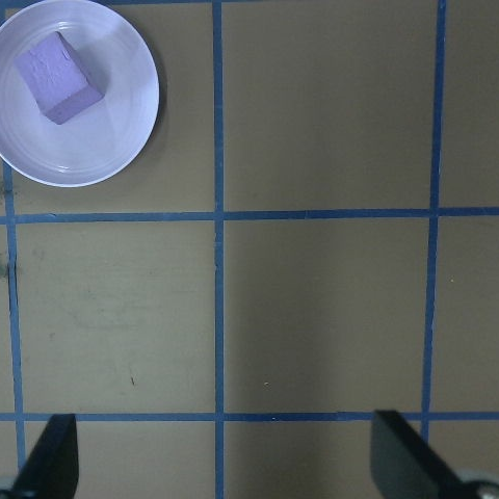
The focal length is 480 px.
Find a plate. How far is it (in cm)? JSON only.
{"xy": [83, 151], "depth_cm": 54.3}
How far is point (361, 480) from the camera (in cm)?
57.2
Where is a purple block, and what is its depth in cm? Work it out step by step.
Location: (53, 73)
Edge pixels: (36, 46), (78, 112)
Size in pixels = √((78 − 36)² + (112 − 46)²) = 78 px
True size ≈ 7.7 cm
Distance = focal length × true size ÷ size in pixels = 480 × 7.7 ÷ 78 = 47.4 cm
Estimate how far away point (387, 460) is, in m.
0.133
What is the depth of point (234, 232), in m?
0.551
